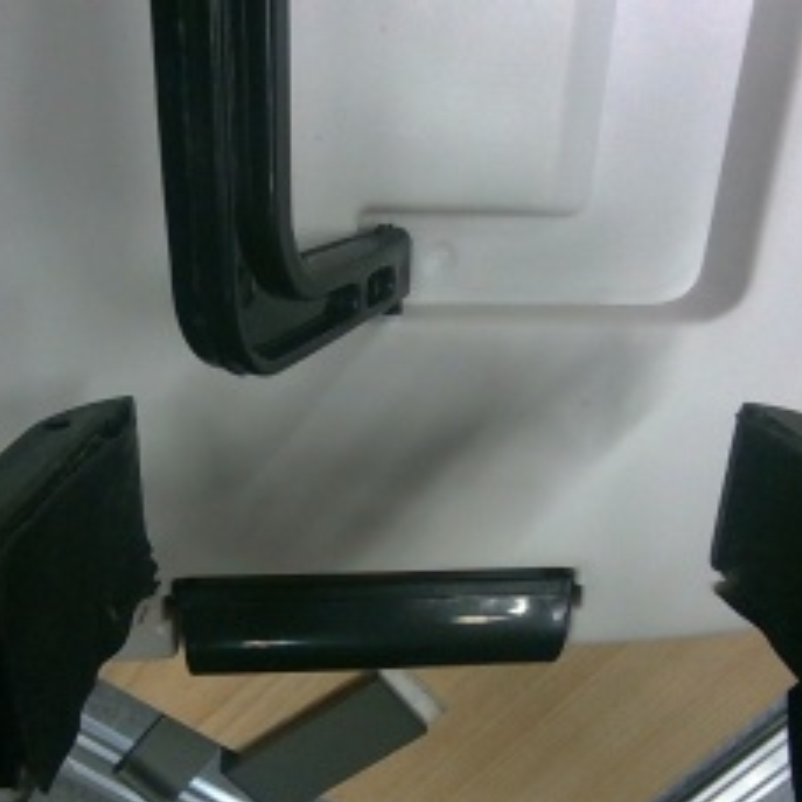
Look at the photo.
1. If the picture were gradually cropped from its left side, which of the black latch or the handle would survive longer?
the black latch
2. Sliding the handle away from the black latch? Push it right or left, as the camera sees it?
left
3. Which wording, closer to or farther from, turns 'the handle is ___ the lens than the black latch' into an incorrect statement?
farther from
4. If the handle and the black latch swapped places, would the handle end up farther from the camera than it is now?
yes
